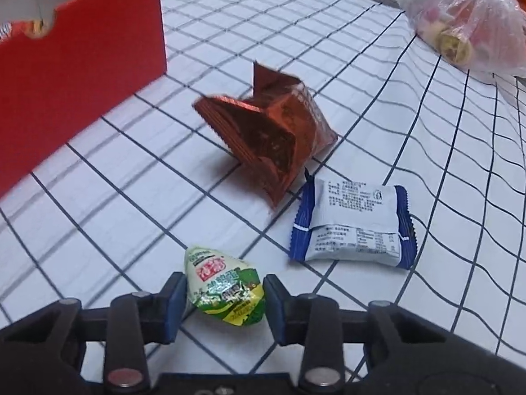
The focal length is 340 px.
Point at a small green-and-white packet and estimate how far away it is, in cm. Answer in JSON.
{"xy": [228, 288], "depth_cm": 13.5}
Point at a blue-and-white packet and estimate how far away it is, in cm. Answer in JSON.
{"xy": [354, 227], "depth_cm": 18.9}
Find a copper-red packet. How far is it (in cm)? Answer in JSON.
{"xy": [269, 130], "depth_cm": 18.8}
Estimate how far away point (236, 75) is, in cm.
30.1
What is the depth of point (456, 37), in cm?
32.9
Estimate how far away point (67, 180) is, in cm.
22.8
